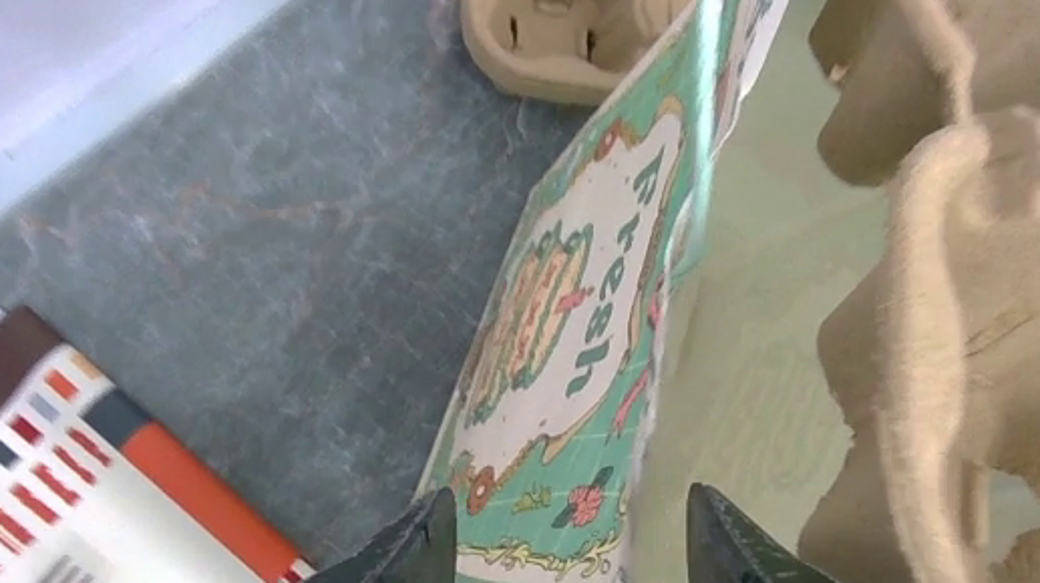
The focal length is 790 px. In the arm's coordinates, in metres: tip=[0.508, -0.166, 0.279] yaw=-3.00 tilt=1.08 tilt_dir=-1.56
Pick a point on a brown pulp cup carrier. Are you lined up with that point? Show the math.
Brown pulp cup carrier: pixel (1024, 336)
Going straight down, the gripper lands at: (456, 536)
Error right in the picture ~ 0.095 m
Error up in the picture ~ 0.034 m
Picture right, in the arm's axes = (cos(yaw), sin(yaw)) = (cos(-3.00), sin(-3.00)) = (-0.990, -0.141)
Picture up, in the arm's axes = (-sin(yaw), cos(yaw)) = (0.141, -0.990)
Move = error right * picture right + error up * picture up = 0.095 * (-0.990, -0.141) + 0.034 * (0.141, -0.990) = (-0.089, -0.047) m
Goal = tip + move = (0.508, -0.166) + (-0.089, -0.047) = (0.419, -0.213) m
Length of the move = sqrt((-0.089)**2 + (-0.047)**2) = 0.101 m
Lined up (within 0.02 m)? 0.101 >= 0.02, so no
